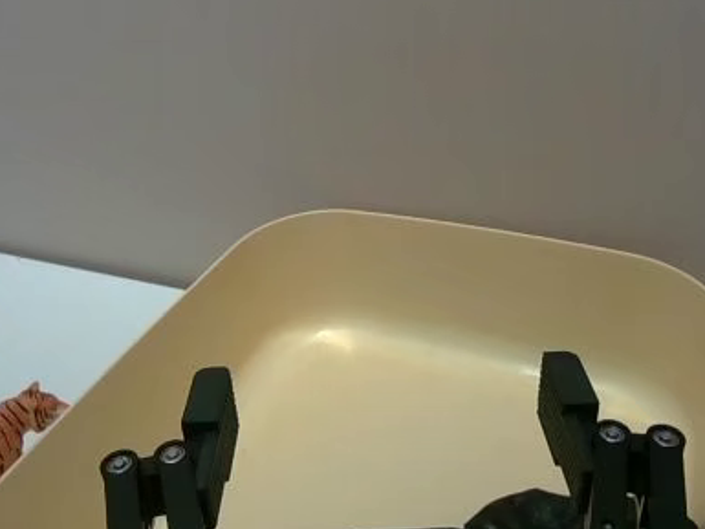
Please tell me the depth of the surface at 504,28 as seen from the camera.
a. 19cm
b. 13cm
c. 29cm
c. 29cm
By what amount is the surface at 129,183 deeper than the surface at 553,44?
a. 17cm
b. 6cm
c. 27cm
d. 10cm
a. 17cm
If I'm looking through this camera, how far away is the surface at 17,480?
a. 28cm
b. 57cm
a. 28cm
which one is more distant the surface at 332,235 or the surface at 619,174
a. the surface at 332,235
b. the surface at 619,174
a. the surface at 332,235
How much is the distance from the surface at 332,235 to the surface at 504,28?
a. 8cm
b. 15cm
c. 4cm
b. 15cm
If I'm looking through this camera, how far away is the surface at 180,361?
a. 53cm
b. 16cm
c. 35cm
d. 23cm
c. 35cm
